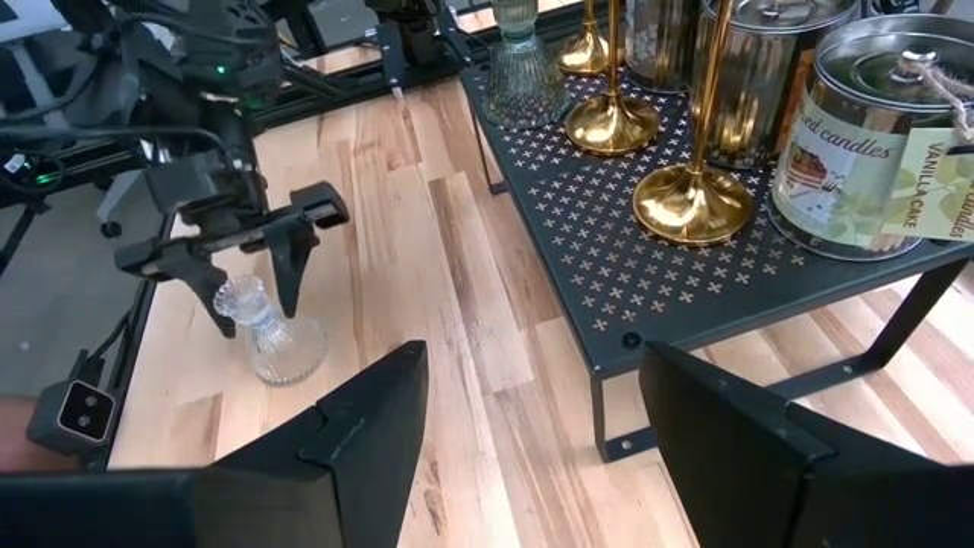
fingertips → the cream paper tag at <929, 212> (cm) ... 20.3
